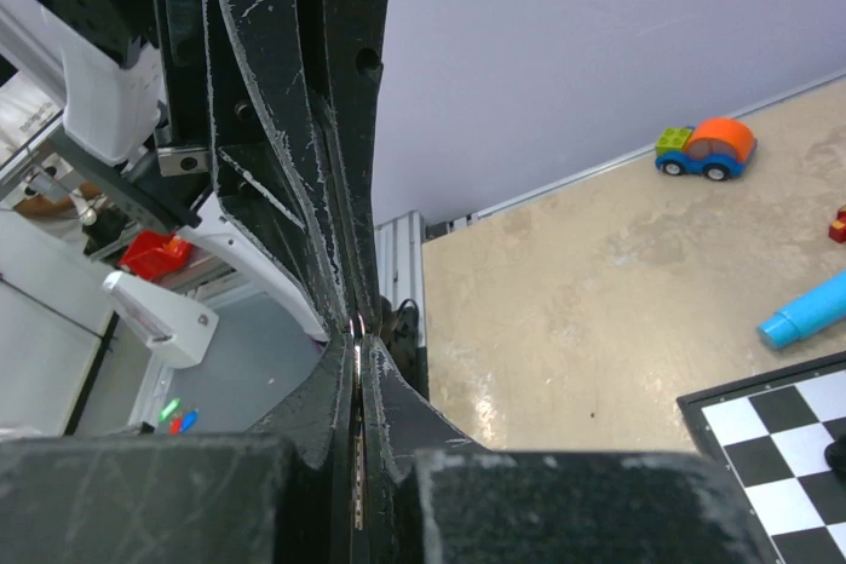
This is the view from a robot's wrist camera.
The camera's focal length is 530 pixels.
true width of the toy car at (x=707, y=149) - 6.3 centimeters
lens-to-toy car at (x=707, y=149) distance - 59.7 centimeters
